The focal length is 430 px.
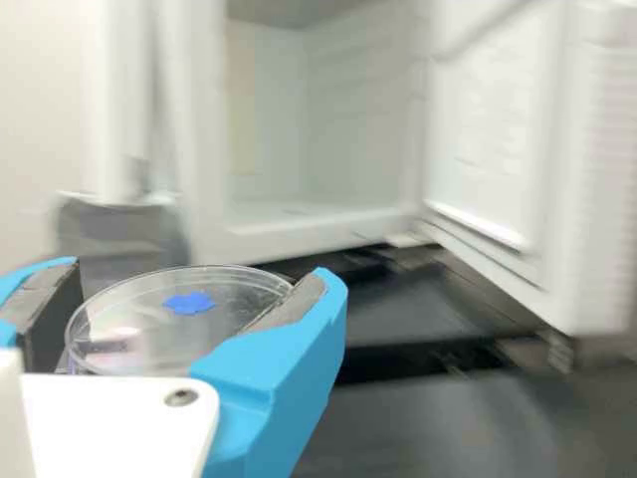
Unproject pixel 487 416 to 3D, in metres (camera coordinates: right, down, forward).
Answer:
(0.090, 0.098, 0.241)

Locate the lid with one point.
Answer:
(229,319)

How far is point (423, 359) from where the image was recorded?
349mm

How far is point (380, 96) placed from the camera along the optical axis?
59.6 cm

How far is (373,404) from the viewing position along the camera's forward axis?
0.837 feet

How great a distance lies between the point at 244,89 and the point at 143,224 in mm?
401

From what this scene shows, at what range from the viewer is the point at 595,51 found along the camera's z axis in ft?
0.789

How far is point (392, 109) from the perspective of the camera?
580 millimetres

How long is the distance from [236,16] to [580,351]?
2.084 ft

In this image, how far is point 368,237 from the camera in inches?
20.96

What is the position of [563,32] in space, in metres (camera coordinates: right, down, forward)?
(0.146, -0.125, 0.265)

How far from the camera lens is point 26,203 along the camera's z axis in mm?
1030

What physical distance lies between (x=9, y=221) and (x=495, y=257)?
3.664ft

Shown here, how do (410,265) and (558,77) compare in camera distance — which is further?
(410,265)

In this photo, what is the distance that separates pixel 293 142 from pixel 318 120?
0.064m

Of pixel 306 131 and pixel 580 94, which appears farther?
pixel 306 131

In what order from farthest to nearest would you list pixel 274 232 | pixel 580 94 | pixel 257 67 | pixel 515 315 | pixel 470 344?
pixel 257 67 → pixel 274 232 → pixel 515 315 → pixel 470 344 → pixel 580 94

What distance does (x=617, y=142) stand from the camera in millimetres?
246
